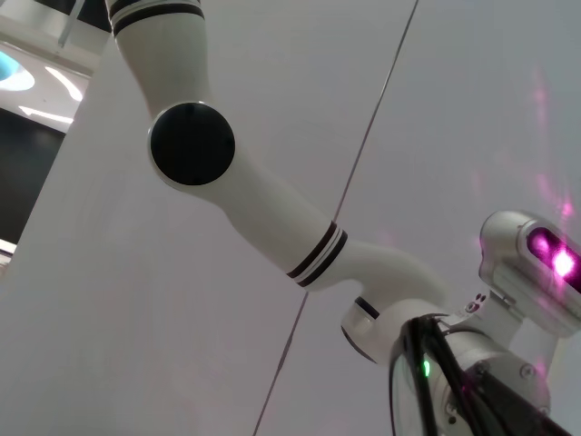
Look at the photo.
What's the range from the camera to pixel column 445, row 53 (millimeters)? about 797 millimetres
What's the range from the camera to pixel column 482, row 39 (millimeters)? about 809 millimetres
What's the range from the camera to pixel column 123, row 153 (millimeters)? about 706 millimetres
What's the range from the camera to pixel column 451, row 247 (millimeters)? about 782 millimetres
